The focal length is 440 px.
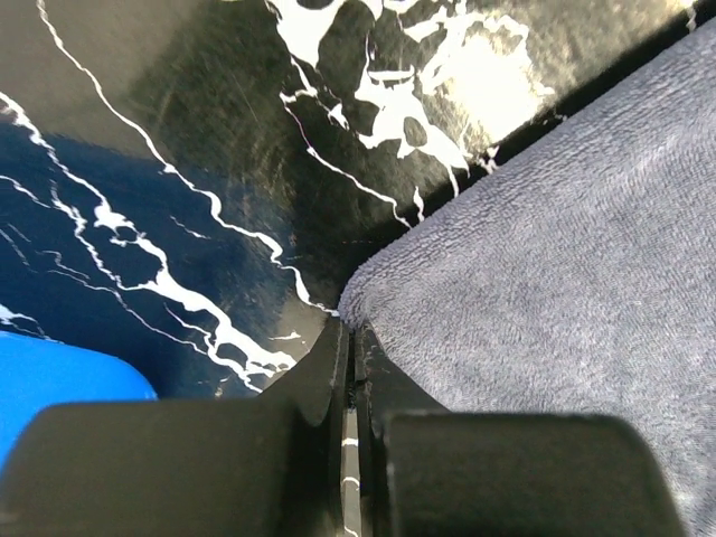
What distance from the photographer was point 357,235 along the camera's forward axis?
143mm

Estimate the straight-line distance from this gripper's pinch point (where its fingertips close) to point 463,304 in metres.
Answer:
0.04

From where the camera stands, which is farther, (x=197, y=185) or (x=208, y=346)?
(x=208, y=346)

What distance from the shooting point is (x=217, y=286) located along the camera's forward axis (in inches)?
6.09

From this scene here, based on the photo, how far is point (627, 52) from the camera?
11.5 cm

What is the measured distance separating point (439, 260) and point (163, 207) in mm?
92

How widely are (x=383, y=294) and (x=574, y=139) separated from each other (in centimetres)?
7.7

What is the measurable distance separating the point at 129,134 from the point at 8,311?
9.1 centimetres

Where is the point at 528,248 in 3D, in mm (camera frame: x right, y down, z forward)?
(57, -8, 146)

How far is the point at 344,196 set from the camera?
0.14m

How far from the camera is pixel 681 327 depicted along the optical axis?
0.16m

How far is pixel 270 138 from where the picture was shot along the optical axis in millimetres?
129

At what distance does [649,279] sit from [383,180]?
9.9 cm

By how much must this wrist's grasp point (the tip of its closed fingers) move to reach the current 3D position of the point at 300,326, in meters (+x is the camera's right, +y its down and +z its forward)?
(-0.020, 0.001, 0.013)

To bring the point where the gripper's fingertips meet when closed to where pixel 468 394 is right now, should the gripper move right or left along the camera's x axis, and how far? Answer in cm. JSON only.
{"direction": "right", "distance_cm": 4.6}

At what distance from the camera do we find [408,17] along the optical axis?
112 millimetres

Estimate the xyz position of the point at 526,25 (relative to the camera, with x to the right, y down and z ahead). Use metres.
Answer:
(0.043, -0.065, 0.113)

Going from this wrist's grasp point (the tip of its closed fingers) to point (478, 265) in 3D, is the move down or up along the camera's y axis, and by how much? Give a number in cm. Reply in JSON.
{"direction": "up", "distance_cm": 2.2}

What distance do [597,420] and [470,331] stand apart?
0.432ft

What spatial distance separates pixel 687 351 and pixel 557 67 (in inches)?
4.67

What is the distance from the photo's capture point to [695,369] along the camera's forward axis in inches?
6.48

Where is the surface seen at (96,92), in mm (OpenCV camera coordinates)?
(-75, -52, 123)

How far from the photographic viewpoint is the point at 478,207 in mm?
138

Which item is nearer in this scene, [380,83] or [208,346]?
[380,83]

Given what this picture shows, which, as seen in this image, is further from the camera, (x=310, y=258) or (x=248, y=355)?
(x=248, y=355)
